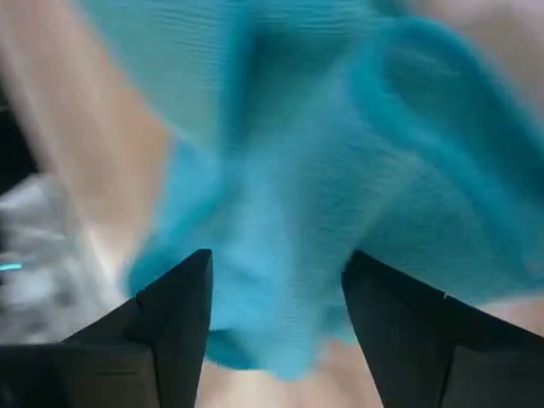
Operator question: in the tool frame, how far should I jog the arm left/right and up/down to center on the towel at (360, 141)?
right: 20 mm, up: 35 mm
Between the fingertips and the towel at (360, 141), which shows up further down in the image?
the fingertips
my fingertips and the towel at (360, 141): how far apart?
41 mm
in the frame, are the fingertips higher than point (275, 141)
no
